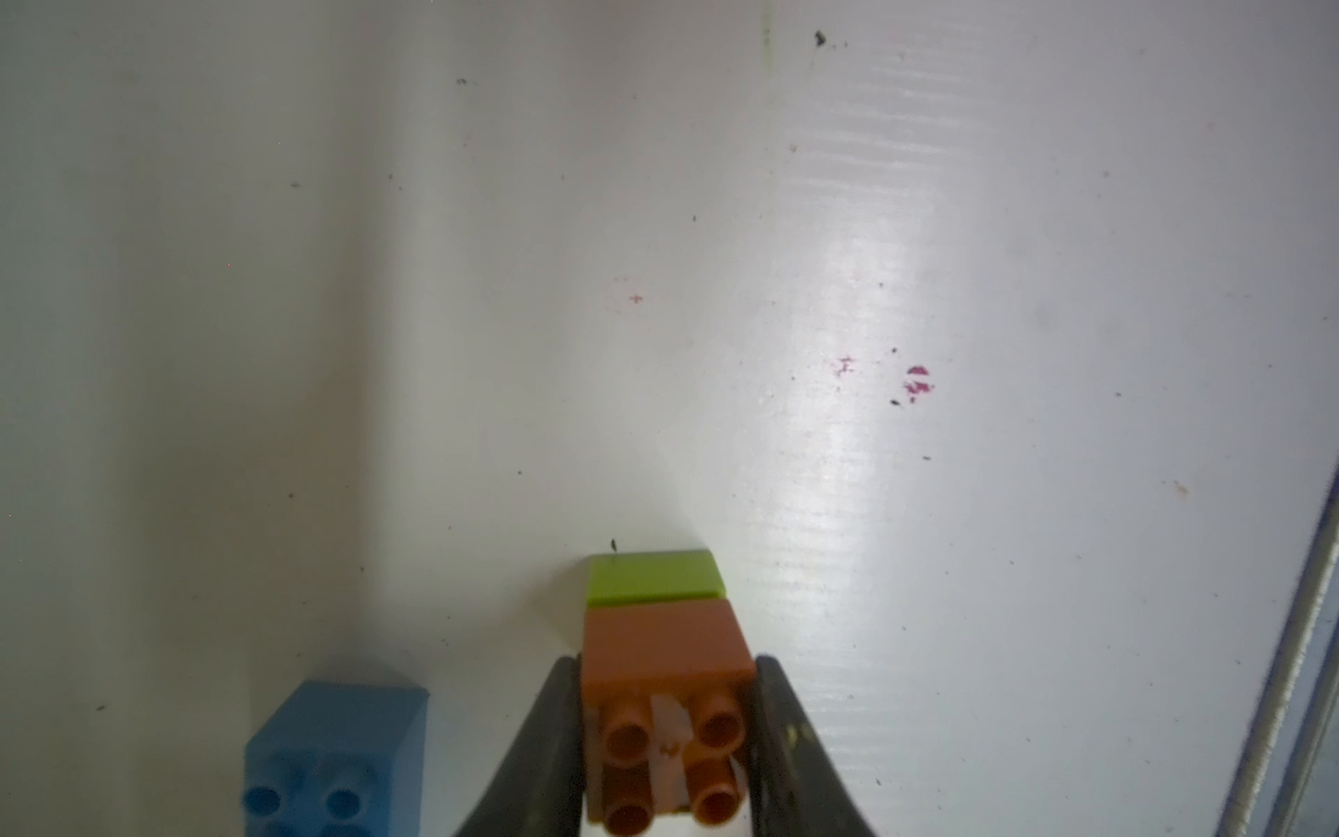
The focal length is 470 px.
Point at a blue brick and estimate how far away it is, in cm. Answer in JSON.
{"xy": [337, 748], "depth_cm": 10.3}
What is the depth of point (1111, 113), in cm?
11.2
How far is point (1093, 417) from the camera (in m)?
0.13
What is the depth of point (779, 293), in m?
0.11
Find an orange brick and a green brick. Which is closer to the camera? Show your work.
Orange brick: at (667, 660), depth ≈ 8.3 cm
Green brick: at (639, 577), depth ≈ 10.9 cm
Compare the depths: 8.3 < 10.9
Closer to the camera: orange brick
